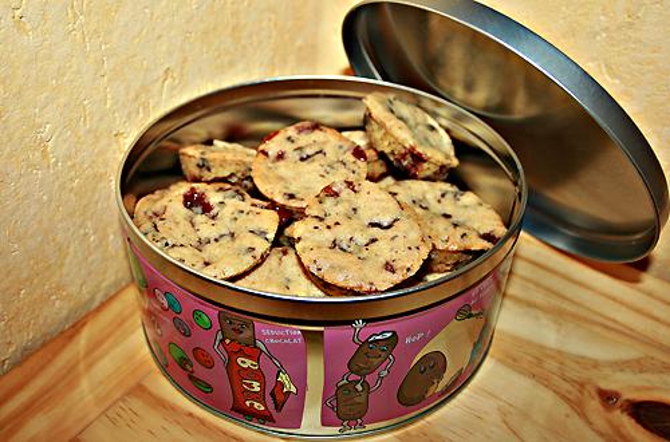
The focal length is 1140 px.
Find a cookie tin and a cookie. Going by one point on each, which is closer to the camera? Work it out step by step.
Cookie tin: pixel (318, 334), depth ≈ 50.4 cm
Cookie: pixel (208, 227), depth ≈ 57.5 cm
Depths: 50.4 < 57.5
Closer to the camera: cookie tin
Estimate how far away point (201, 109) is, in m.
0.62
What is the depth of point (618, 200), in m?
0.61
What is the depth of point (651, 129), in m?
0.62
